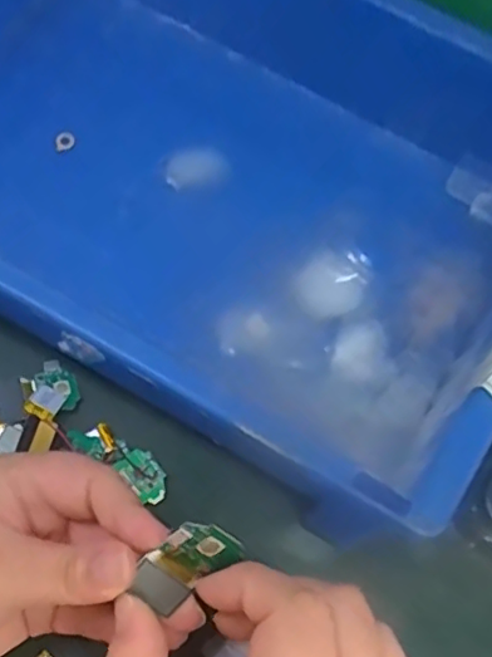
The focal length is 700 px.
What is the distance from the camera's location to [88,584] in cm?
20.7

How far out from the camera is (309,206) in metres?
0.370

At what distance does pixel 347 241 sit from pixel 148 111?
122 mm

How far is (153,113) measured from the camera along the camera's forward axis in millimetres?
390

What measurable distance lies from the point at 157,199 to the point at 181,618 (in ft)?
0.702

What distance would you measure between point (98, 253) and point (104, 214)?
0.022 m

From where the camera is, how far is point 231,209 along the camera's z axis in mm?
363

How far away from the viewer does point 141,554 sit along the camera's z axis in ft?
0.695

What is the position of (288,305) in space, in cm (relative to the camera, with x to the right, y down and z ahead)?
(1.7, -0.7, 34.3)

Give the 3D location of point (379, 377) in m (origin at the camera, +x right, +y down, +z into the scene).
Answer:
(0.058, 0.025, 0.336)

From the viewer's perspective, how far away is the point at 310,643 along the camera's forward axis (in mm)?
186

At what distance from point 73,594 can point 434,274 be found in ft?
0.777

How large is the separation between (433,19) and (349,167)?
2.49 inches

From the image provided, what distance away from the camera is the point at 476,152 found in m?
0.399

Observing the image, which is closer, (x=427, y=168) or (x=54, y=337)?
(x=54, y=337)

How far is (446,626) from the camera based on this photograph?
1.016ft

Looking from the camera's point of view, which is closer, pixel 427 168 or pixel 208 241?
pixel 208 241

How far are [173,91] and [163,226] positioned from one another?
7.9 centimetres

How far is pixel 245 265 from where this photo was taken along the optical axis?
350 mm

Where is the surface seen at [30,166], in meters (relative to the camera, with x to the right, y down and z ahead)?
(-0.107, -0.076, 0.361)
